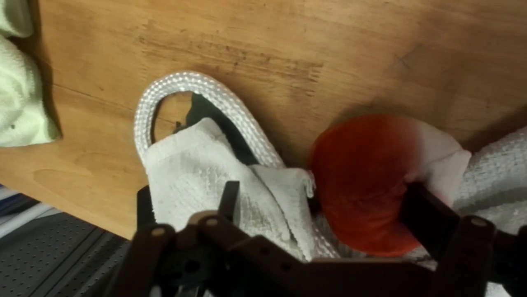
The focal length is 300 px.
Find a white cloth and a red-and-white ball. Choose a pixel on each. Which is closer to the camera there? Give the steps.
White cloth: at (185, 169), depth ≈ 21.3 cm
Red-and-white ball: at (362, 165), depth ≈ 16.3 cm
Comparison: 16.3 < 21.3
Closer: red-and-white ball
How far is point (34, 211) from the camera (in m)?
0.83
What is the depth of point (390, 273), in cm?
8.4
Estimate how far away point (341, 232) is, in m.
0.17
